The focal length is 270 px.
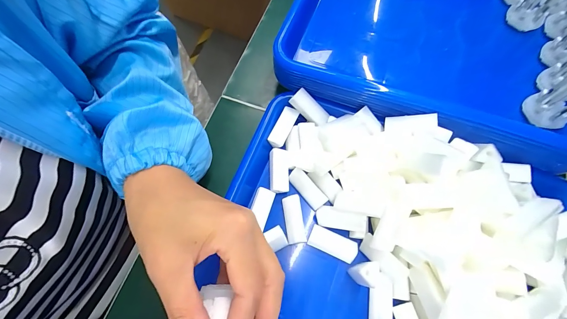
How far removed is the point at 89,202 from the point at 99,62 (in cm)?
12.4

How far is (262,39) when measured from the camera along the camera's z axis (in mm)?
375

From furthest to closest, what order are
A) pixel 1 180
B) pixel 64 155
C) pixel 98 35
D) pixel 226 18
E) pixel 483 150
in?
pixel 226 18
pixel 483 150
pixel 98 35
pixel 64 155
pixel 1 180

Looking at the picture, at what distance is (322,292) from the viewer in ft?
0.846

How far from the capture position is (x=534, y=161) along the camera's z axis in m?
0.260

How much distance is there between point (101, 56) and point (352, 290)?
309 mm

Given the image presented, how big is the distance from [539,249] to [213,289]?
0.761 ft

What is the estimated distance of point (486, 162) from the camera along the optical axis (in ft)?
0.769

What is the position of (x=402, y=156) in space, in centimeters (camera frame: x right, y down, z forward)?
(10.2, -0.2, 23.5)

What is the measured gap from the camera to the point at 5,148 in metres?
0.151

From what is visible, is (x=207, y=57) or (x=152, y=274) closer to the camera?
(x=152, y=274)

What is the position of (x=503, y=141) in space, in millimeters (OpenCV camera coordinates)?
(206, -17, 255)

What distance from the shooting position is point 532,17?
30.2 cm

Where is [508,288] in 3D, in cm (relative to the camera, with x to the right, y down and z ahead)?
(16.8, 9.7, 20.4)

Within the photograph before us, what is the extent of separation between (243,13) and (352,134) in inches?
46.34

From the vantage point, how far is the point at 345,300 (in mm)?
254

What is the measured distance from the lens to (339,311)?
251mm

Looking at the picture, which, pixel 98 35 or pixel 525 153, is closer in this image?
pixel 98 35

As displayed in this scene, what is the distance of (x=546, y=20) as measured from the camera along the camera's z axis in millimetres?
304

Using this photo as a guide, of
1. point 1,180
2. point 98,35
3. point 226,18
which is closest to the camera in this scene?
point 1,180

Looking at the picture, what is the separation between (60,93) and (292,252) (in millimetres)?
220

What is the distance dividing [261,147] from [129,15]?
166 millimetres

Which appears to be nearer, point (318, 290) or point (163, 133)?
point (163, 133)
